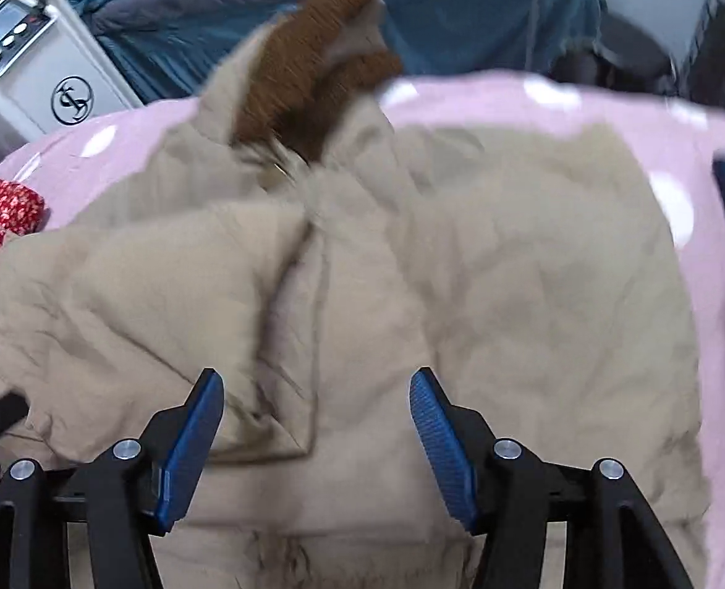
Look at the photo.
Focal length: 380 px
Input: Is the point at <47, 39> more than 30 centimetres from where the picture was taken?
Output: Yes.
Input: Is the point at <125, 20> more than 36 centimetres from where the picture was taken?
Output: Yes.
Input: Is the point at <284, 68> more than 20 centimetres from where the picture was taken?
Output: Yes.
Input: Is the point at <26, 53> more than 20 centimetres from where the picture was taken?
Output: Yes.
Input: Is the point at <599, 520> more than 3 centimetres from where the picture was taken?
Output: Yes.
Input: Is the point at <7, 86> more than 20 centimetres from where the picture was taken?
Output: Yes.
